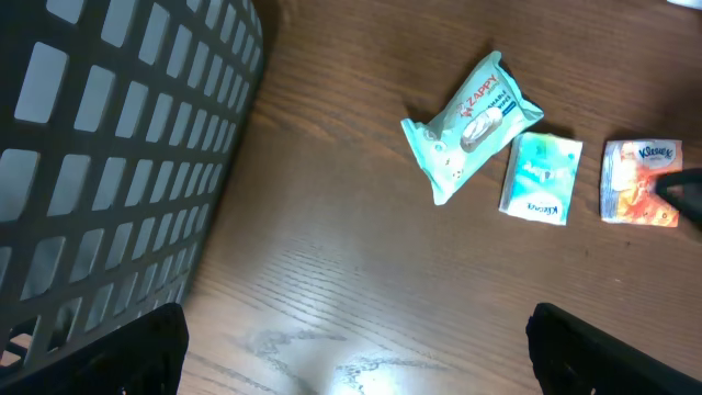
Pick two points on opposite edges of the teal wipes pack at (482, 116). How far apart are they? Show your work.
Real span ≈ 10.5 cm
Opposite edges: (419, 165), (519, 88)
Span in the image = √((519 − 419)² + (165 − 88)²) = 126 px
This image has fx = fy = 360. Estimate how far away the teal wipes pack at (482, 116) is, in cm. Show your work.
Depth = focal length × real span ÷ span in the image = 360 × 10.5 ÷ 126 = 30.0 cm
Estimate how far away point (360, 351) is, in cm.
35.0
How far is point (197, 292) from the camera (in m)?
0.360
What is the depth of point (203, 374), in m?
0.364
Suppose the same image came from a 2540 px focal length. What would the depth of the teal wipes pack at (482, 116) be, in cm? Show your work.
Depth = focal length × real span ÷ span in the image = 2540 × 10.5 ÷ 126 = 211.7 cm
